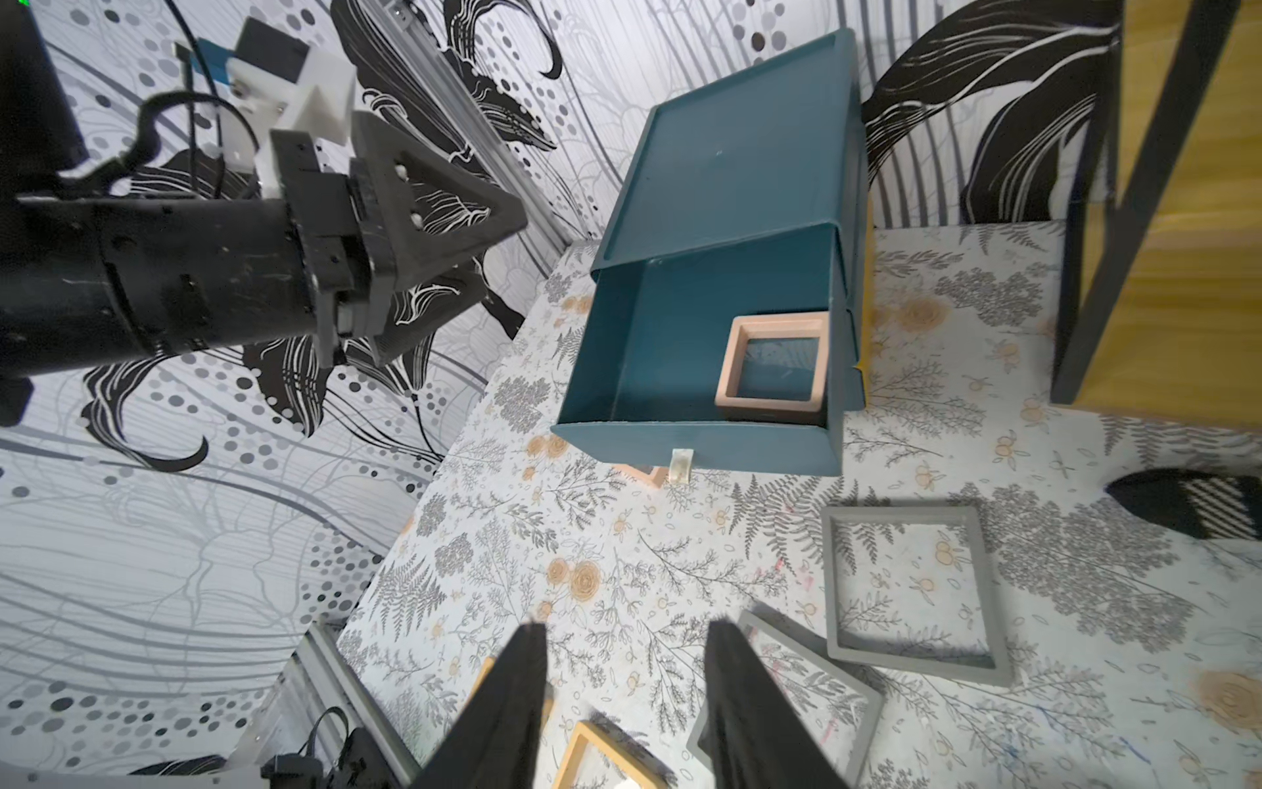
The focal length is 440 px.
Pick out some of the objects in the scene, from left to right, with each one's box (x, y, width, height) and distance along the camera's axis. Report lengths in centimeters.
1. teal box: [553, 30, 314, 445]; 31.3 cm
2. yellow square frame: [553, 721, 114, 68]; 39.1 cm
3. gray square frame: [686, 611, 197, 175]; 37.0 cm
4. pink square frame: [714, 311, 115, 107]; 32.6 cm

